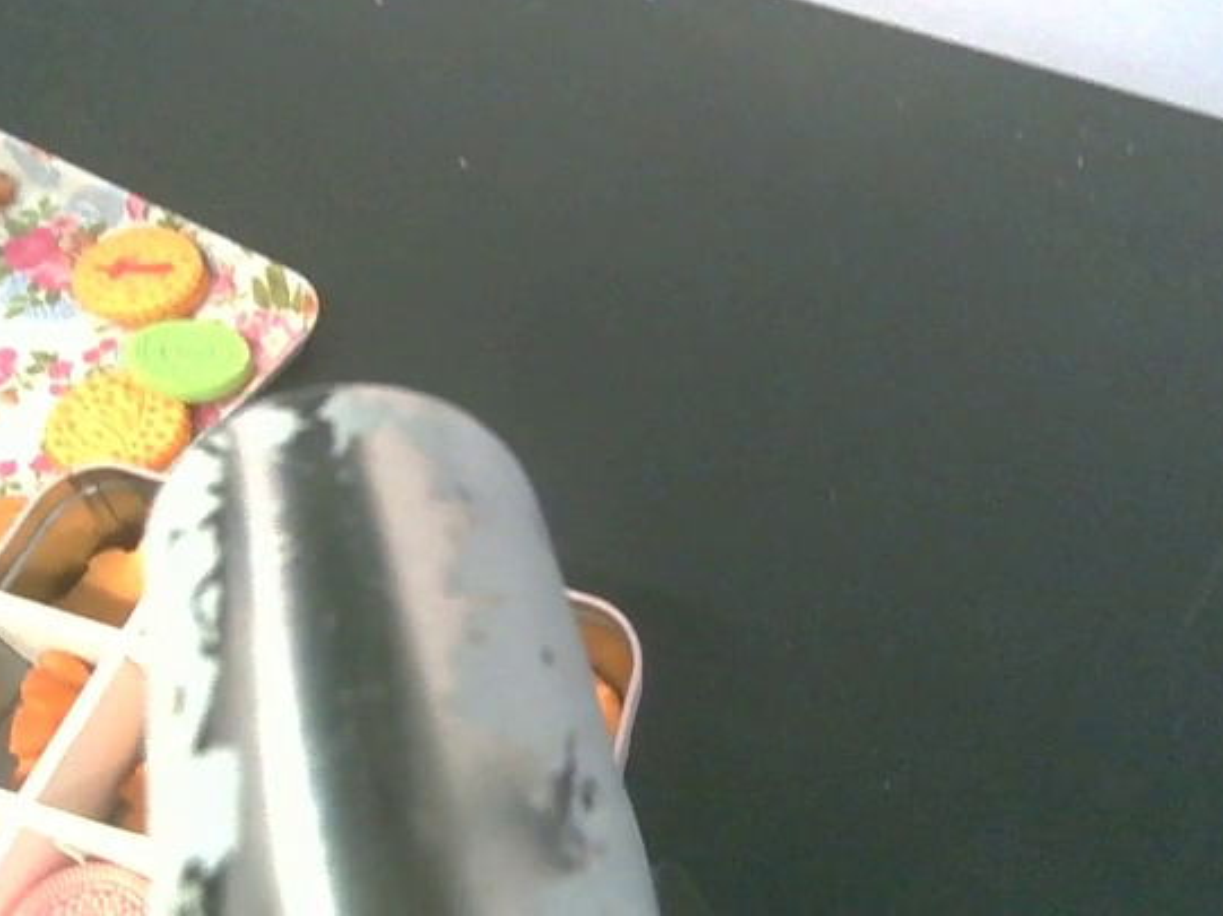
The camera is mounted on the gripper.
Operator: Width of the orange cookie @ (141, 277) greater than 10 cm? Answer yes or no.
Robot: no
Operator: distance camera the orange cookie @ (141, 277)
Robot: about 38.5 cm
